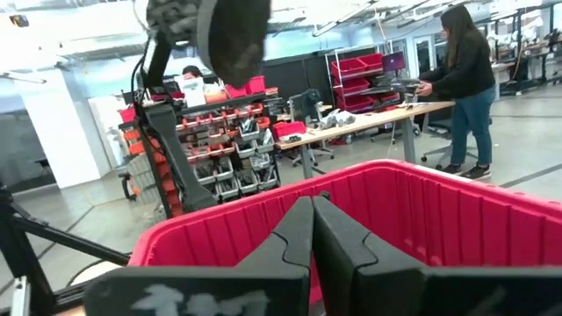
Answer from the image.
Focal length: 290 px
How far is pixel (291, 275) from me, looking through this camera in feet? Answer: 0.1
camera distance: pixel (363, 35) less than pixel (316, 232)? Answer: Nope
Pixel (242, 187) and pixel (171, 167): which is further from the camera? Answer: pixel (242, 187)
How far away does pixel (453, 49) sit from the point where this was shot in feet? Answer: 8.1
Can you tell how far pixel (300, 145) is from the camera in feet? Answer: 7.6
